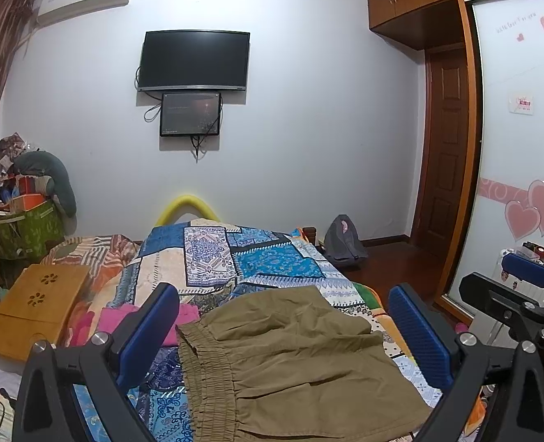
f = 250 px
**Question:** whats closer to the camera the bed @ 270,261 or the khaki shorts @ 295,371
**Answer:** The khaki shorts is in front.

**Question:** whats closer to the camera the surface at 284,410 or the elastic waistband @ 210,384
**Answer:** The surface at 284,410 is in front.

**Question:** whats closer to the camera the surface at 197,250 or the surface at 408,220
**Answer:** The surface at 197,250 is in front.

